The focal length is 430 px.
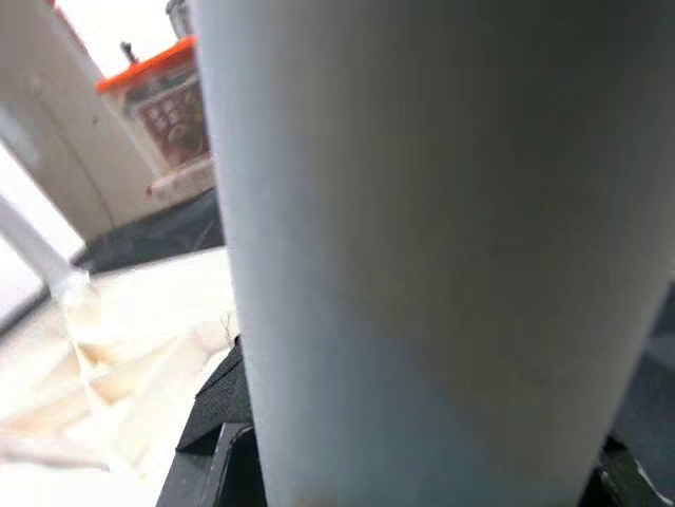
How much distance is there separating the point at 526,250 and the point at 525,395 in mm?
18

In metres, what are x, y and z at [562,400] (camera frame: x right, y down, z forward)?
(0.027, 0.018, 0.049)

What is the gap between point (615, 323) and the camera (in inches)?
1.79

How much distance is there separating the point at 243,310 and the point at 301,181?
0.023 metres

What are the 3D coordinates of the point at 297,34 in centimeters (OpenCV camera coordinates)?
(-0.3, -1.9, 3.7)

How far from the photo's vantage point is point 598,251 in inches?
1.60

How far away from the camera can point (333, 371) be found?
0.163ft

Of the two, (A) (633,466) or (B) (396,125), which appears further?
(A) (633,466)

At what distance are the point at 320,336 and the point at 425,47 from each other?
0.103 feet

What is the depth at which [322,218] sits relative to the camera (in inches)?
1.68

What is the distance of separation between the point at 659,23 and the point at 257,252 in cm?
4.3

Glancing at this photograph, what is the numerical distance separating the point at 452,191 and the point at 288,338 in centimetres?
2.6

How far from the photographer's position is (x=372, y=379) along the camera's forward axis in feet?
0.159

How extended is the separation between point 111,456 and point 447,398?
29.7 centimetres

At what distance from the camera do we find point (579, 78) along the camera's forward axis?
0.035 metres

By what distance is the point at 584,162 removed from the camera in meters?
0.038

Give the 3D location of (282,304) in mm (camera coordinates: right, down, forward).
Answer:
(-6, 6, 50)

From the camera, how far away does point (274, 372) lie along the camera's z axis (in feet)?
0.182

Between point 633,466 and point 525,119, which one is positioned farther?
point 633,466

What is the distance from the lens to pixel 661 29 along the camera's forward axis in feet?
0.115
